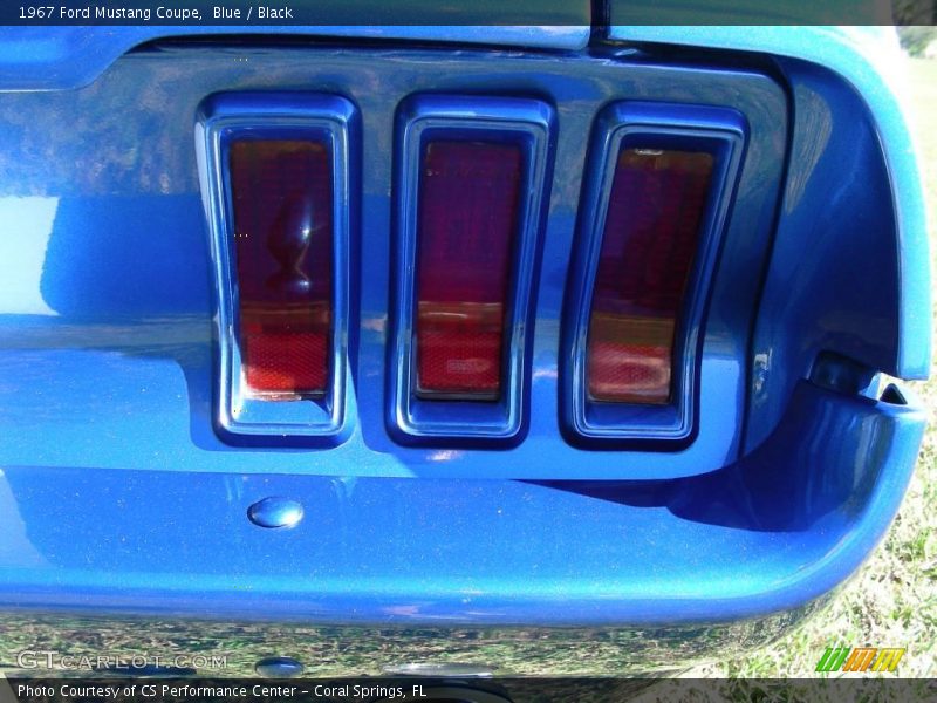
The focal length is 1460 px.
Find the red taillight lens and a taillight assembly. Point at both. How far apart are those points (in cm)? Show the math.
Red taillight lens: pixel (645, 272), depth ≈ 84.3 cm
Taillight assembly: pixel (281, 258), depth ≈ 83.2 cm
Offset in the image plane ≈ 20.9 cm
Depth offset = 84.3 − 83.2 = 1.1 cm
Total distance = √(offset in the image plane² + depth offset²) = √(20.9² + 1.1²) = 20.9 cm
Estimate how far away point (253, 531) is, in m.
0.79
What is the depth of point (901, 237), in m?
0.77
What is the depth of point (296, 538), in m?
0.79
